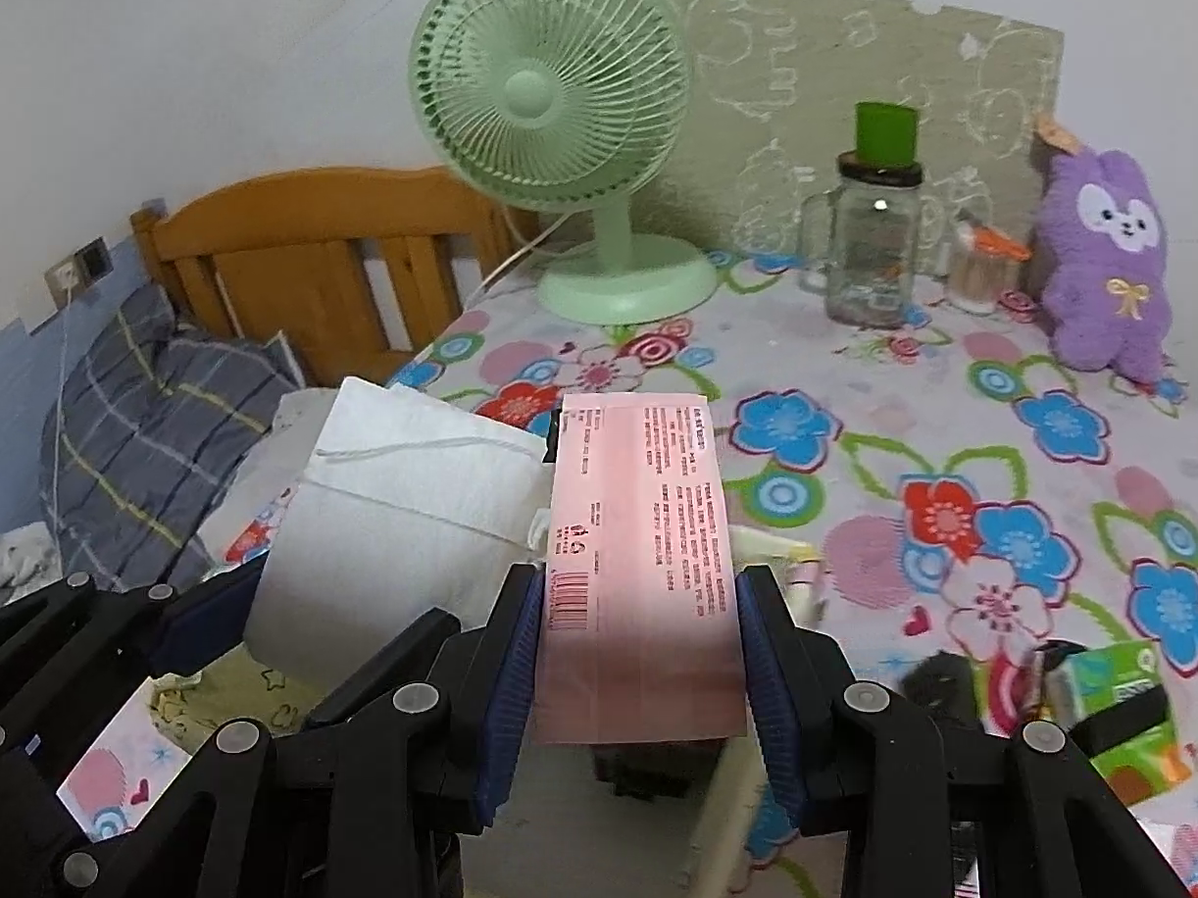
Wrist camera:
If one arm comes in from the left edge of the photo and another from the right, which arm is nearer to the purple plush toy, left or right? -> right
If this photo were rotated 90 degrees counterclockwise, would the purple plush toy be below or above the pink packet seen at (640, 632)? -> above
Which is safer from a crop that removes the bottom part of the photo, the pink packet seen at (640, 632) or the purple plush toy? -> the purple plush toy
